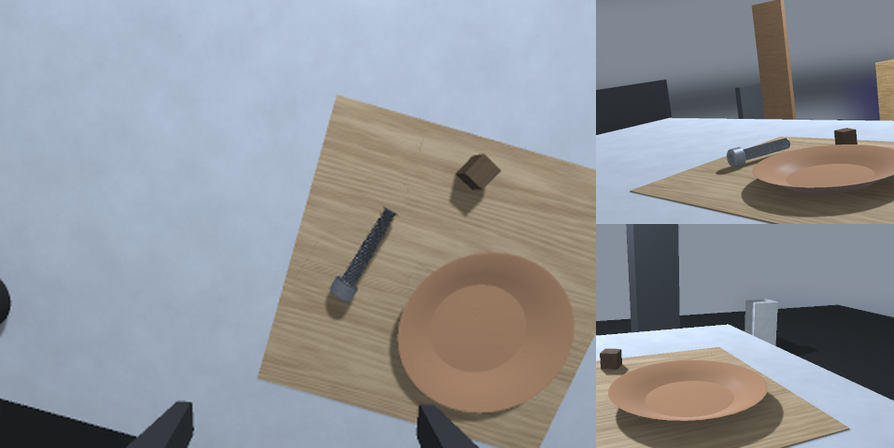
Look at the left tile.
Q1. how far is the cube off the gripper line vertically in the hand cam
(in m)
A1. 0.08 up

Q2. If the jaws kept going straight ahead, would they pass within 0.04 metres of the bolt? (yes/no)
A2. no

Q3. How far forward, along the gripper's axis, is the cube from the tips of the jaws? (in m)
A3. 0.29

Q4. How far must I translate sideways so my jaws align with the plate? (in m)
A4. 0.23 to the right

Q5. how far left-right is the cube relative to the hand
(in m)
A5. 0.19 to the right

Q6. What's the distance to the plate from the camera position? (in m)
A6. 0.42

